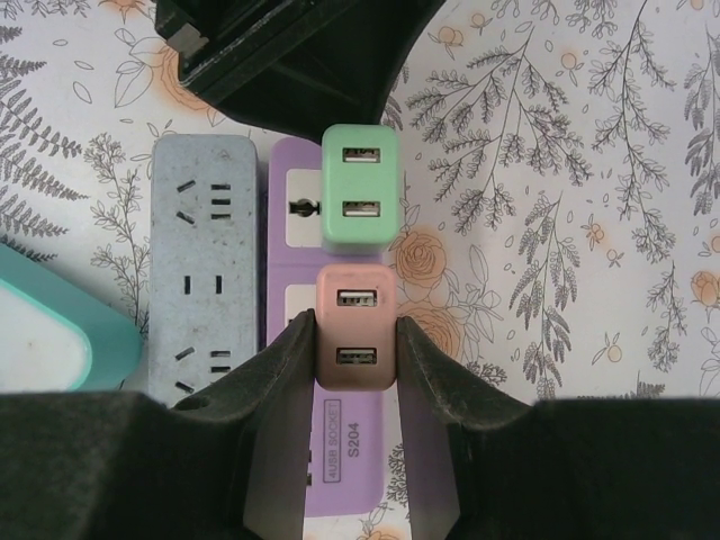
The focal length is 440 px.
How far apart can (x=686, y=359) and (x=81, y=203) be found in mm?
320

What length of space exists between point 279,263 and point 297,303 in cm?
1.8

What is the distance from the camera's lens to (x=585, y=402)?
0.114 feet

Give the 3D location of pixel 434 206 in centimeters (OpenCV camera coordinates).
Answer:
(3.7, -3.2, 22.7)

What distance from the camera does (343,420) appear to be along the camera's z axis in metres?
0.184

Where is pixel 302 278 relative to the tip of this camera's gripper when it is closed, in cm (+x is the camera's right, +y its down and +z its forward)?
(-2.4, -1.5, 3.7)

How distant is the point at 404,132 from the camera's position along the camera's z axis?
22.9cm

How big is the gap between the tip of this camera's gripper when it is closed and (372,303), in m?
0.016

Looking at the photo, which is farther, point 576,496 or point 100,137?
point 100,137

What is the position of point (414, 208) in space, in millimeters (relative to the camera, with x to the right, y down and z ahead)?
(27, -30, 226)

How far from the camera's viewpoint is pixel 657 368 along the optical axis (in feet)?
0.769

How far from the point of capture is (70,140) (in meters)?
0.209

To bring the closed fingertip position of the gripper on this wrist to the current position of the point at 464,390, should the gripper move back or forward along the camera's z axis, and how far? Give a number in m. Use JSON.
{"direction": "back", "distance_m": 0.066}

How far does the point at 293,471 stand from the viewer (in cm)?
8.8

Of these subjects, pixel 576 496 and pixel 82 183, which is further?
pixel 82 183

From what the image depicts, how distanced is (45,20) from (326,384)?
0.224 metres

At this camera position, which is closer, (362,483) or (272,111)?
(272,111)

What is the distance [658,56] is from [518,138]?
0.330ft

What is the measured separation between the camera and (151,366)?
17.9cm

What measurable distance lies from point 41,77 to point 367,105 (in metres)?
0.168

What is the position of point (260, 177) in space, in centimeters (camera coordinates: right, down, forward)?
(-4.7, -4.2, 20.4)

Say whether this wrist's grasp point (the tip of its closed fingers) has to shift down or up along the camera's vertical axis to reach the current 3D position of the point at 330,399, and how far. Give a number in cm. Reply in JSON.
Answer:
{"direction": "down", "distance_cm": 3.6}

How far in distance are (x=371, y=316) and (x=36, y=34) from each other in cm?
21.7

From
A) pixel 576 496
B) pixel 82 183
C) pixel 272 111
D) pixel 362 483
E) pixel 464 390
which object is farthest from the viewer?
pixel 82 183

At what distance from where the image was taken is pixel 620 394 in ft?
0.759

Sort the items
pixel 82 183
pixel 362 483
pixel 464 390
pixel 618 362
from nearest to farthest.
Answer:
pixel 464 390 → pixel 362 483 → pixel 82 183 → pixel 618 362

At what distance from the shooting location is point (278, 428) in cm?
7.1
